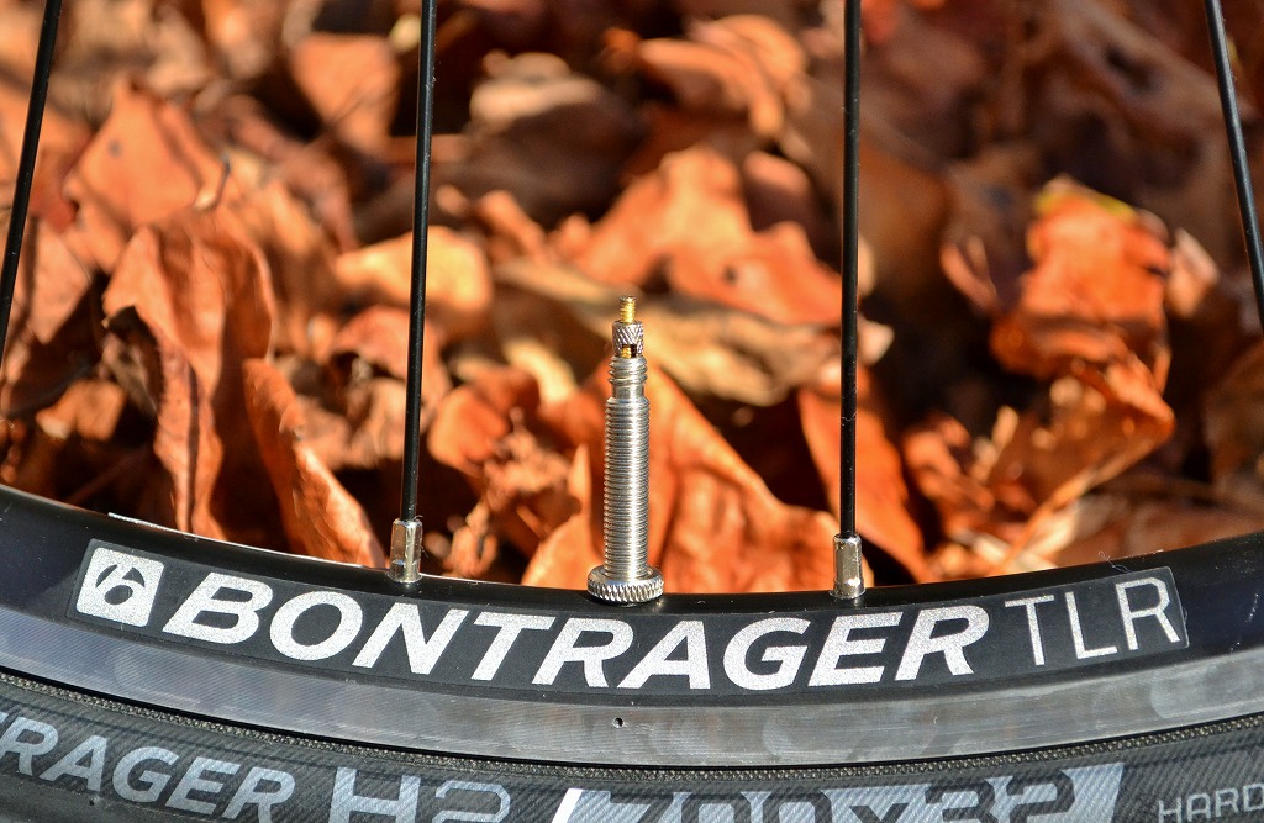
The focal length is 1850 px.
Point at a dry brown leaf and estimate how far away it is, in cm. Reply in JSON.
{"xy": [680, 336], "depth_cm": 36.8}
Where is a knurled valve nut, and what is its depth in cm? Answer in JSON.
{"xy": [625, 586], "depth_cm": 26.4}
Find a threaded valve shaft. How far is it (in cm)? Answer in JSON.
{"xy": [626, 474], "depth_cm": 26.7}
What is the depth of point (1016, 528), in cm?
36.4
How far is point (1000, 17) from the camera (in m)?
0.45
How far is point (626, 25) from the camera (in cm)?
44.0
